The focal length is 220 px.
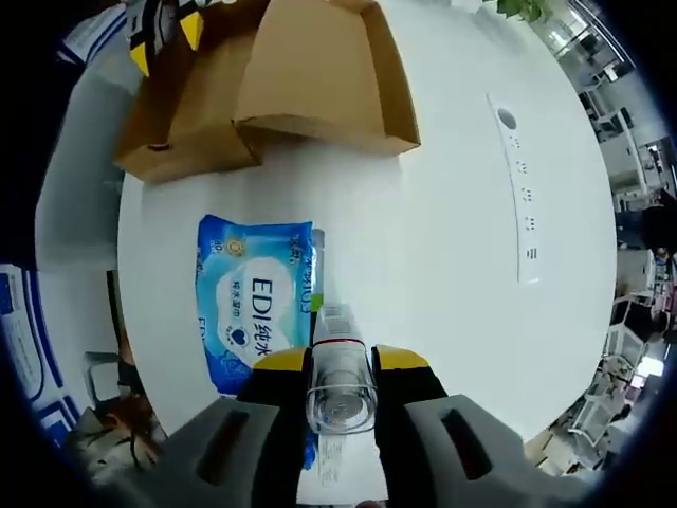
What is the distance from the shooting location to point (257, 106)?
13.7 cm

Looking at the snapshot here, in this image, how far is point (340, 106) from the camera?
0.608 ft

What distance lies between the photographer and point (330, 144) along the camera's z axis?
0.220 metres

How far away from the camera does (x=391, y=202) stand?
22.1cm

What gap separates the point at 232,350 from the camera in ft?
0.589

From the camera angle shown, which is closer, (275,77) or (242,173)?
(275,77)

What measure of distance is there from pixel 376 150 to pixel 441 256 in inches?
5.29

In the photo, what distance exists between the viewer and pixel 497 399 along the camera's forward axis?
0.734ft

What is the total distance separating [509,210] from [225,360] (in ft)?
1.234

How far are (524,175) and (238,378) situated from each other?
447 millimetres

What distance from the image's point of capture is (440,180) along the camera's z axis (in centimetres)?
22.4

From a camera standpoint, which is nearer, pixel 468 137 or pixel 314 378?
pixel 314 378

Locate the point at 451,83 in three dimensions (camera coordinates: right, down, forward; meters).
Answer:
(0.166, -0.248, 0.229)

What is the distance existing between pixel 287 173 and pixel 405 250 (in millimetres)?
146

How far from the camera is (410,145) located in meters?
0.181

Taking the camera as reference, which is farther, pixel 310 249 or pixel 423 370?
pixel 310 249

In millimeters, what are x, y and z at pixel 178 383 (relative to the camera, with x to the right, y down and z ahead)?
(-223, 184, 205)

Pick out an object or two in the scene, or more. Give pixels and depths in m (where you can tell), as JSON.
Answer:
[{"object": "blue wipes pack", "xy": [253, 300], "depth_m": 0.178}, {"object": "clear bottle", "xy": [340, 372]}, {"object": "white table", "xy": [456, 242], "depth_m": 0.223}, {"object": "open cardboard shoe box", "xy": [264, 85], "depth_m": 0.139}]
